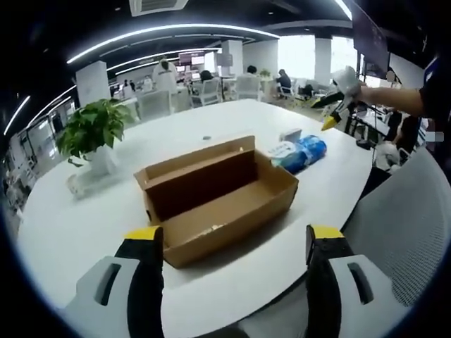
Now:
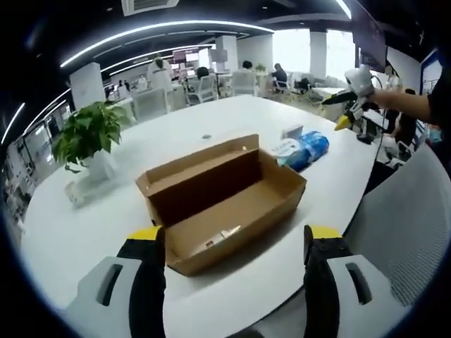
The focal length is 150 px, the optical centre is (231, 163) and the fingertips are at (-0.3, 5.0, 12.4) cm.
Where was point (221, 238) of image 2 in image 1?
[209, 231]
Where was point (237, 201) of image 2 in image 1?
[231, 199]
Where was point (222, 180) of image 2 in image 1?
[217, 178]
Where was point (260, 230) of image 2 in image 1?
[251, 226]
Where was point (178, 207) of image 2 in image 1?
[174, 201]
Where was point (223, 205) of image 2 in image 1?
[217, 202]
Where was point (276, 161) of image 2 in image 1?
[270, 162]
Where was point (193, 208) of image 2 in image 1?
[189, 204]
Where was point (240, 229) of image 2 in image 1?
[228, 224]
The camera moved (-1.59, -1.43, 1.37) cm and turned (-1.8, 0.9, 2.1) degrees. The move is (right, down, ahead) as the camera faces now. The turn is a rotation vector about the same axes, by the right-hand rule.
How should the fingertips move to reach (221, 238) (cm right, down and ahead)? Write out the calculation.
Same point in image 1: (209, 231)
Lens distortion: too large to triangulate
Estimated depth ~ 26.4 cm
Right of the camera ~ -2.0 cm
Down from the camera ~ 14.6 cm
From the fingertips = (right, down, depth) - fingertips = (-2.0, 14.6, 26.4) - (-0.3, 5.0, 12.4) = (-1.7, 9.6, 14.0) cm
Between the fingers? no
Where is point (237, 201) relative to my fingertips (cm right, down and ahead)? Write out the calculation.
Same point in image 1: (231, 199)
Lens distortion: small
With the camera's turn undone = (231, 199) rotated by (1.8, -0.9, -2.1) degrees = (230, 194)
Parallax in x = 230 - 237 = -7 px, too small to triangulate
Estimated depth ~ 35.4 cm
Right of the camera ~ 1.3 cm
Down from the camera ~ 9.2 cm
From the fingertips = (right, down, depth) - fingertips = (1.3, 9.2, 35.4) - (-0.3, 5.0, 12.4) = (1.6, 4.2, 23.0) cm
Between the fingers? no
